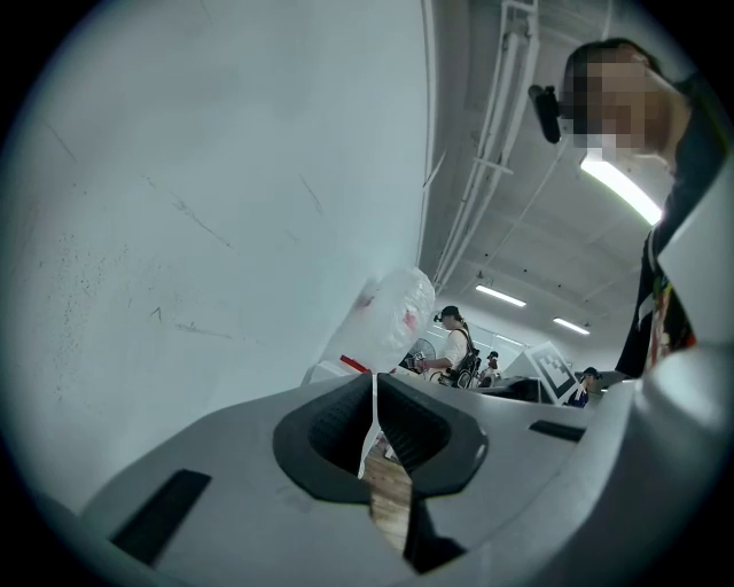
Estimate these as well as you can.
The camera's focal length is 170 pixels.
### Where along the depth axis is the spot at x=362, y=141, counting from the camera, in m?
Roughly 0.333 m from the viewpoint.

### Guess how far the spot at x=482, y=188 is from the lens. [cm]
Approximately 138.1 cm.

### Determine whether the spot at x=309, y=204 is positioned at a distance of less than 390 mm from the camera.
Yes

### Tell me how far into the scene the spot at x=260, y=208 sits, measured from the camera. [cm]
Approximately 20.6 cm.

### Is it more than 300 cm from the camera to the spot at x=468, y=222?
No

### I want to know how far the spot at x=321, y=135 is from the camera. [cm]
About 23.2 cm from the camera.

